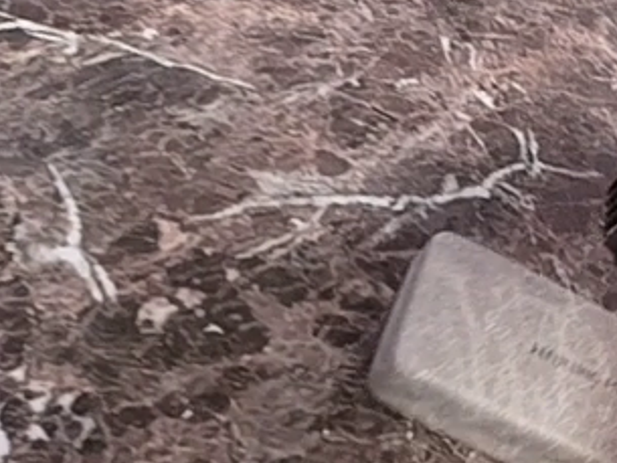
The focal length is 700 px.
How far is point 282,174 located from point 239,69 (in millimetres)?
69

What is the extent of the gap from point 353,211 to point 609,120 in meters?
0.202

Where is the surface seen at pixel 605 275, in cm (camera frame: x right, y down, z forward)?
(14.8, 2.0, 32.4)

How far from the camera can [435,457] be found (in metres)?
0.248

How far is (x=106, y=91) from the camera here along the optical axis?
31.1 cm

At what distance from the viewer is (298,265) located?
0.281 m

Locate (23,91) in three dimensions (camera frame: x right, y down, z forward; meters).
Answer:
(-0.131, -0.067, 0.300)

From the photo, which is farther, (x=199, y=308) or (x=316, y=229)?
(x=316, y=229)

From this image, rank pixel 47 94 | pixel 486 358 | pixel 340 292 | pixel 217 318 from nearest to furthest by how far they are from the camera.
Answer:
pixel 486 358
pixel 217 318
pixel 340 292
pixel 47 94

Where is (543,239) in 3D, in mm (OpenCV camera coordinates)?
(114, 3, 326)

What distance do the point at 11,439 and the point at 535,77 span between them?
0.346 metres

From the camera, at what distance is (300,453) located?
0.237 m

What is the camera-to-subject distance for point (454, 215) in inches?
12.54

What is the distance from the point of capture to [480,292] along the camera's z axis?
0.817 feet

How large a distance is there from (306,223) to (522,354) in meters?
0.107

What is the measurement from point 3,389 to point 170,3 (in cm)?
22.9

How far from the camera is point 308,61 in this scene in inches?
14.02

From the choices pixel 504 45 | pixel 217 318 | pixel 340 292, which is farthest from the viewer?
pixel 504 45

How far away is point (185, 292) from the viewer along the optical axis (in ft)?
0.857

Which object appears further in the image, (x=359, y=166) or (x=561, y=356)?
(x=359, y=166)

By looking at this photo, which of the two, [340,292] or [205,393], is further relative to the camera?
[340,292]

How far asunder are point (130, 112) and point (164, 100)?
18 millimetres

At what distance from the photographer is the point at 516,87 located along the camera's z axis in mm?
390
